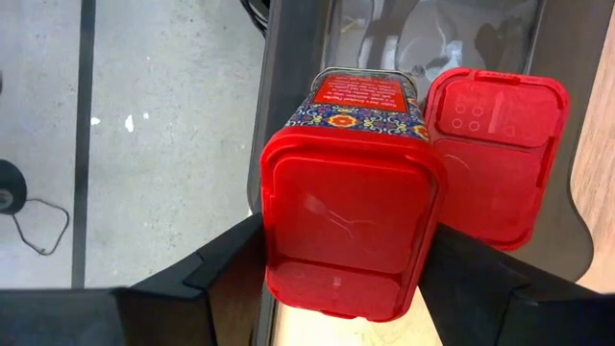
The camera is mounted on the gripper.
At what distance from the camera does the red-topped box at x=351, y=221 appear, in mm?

84 millimetres

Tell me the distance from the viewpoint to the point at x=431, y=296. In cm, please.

9 centimetres

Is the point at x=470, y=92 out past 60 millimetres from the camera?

yes

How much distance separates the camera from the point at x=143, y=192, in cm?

124 centimetres

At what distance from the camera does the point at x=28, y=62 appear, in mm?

1317 millimetres

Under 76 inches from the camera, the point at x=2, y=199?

yes

